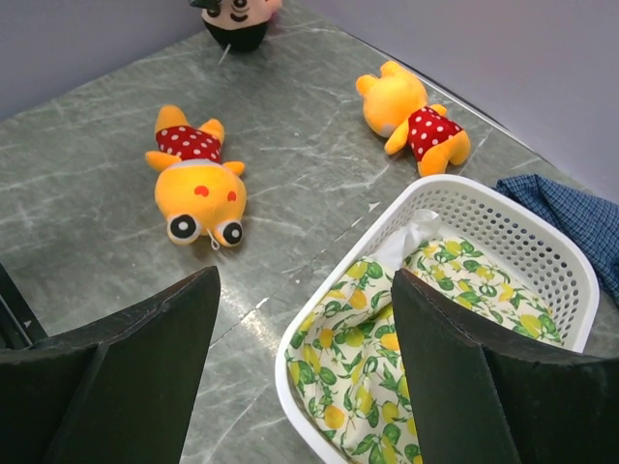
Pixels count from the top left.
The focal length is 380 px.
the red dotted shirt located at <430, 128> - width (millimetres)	61
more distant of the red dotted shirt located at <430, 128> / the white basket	red dotted shirt
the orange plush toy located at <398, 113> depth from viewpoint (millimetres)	569
